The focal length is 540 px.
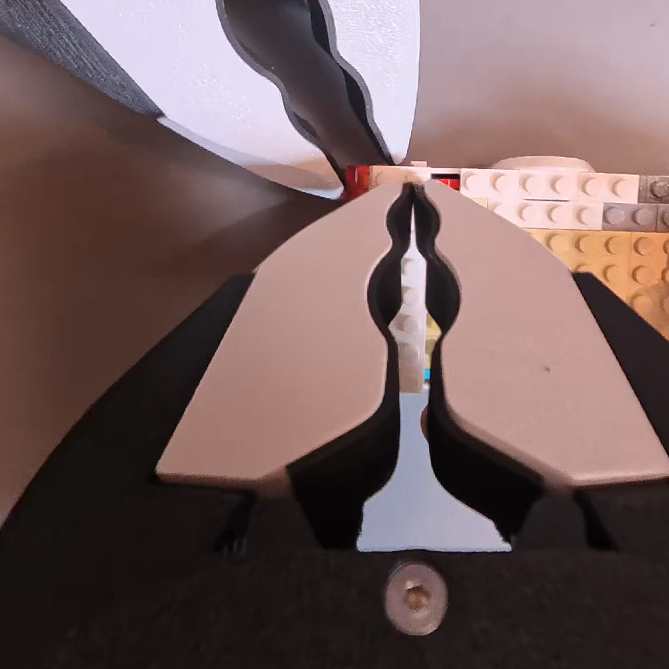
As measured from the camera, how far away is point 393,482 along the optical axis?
192 mm

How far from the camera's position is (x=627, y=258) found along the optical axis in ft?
0.448

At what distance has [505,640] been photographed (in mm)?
52

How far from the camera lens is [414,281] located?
5.90 inches

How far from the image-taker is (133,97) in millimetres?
112

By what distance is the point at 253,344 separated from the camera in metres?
0.086

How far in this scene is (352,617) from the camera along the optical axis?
0.055 metres

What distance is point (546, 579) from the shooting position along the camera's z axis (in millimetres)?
54

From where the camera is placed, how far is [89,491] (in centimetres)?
7.2
